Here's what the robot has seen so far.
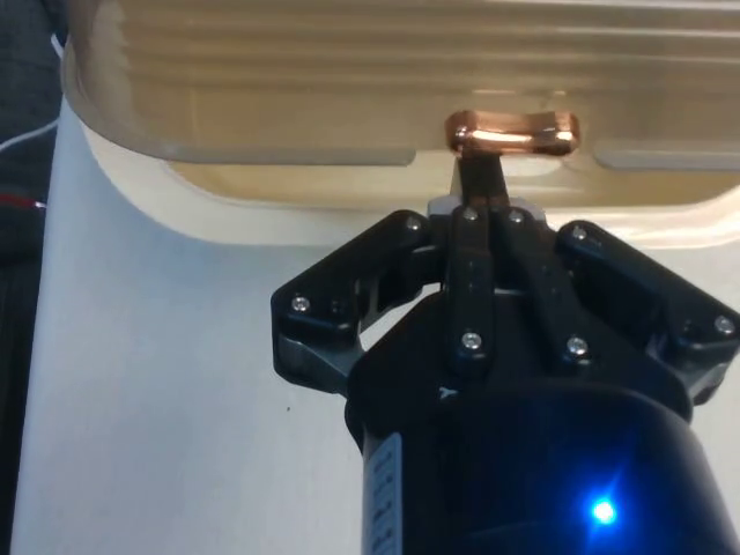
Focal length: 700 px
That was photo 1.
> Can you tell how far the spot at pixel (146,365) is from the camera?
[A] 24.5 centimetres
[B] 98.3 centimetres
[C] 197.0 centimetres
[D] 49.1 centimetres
D
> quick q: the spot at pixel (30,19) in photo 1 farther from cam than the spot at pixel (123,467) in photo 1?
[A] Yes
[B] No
A
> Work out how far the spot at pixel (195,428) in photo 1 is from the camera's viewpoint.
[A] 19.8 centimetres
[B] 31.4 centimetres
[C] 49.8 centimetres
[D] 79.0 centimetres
C
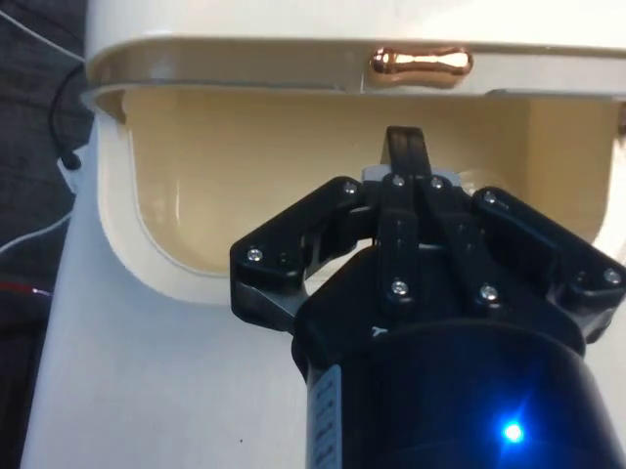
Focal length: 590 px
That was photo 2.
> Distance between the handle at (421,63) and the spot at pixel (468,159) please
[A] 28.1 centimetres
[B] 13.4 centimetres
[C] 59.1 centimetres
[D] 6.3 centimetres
A
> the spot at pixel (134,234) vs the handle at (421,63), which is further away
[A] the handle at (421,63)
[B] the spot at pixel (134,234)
B
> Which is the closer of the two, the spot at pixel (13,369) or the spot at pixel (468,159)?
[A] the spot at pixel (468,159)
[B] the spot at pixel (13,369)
A
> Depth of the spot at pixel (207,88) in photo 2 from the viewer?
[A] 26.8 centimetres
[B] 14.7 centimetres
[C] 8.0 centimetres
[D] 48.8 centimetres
A
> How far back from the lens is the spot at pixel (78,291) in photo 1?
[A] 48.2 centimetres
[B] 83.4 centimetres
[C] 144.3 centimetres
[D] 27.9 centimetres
A
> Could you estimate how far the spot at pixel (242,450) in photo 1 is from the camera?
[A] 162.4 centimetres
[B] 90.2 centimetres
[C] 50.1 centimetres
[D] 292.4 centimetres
C
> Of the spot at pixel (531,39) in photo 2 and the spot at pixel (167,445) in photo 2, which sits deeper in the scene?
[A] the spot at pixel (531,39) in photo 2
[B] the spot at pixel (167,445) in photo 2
B
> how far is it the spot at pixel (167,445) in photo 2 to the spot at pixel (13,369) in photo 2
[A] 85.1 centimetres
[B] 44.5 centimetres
A
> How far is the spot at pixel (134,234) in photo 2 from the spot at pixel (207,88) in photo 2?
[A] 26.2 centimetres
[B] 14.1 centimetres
B
